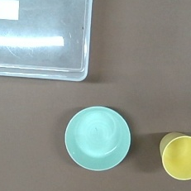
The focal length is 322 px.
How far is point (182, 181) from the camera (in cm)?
63.3
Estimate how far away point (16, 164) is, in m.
0.631
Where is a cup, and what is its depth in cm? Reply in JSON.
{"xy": [183, 156], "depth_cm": 57.3}
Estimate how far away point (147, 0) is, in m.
0.591
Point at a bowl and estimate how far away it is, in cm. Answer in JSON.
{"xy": [98, 138], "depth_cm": 62.0}
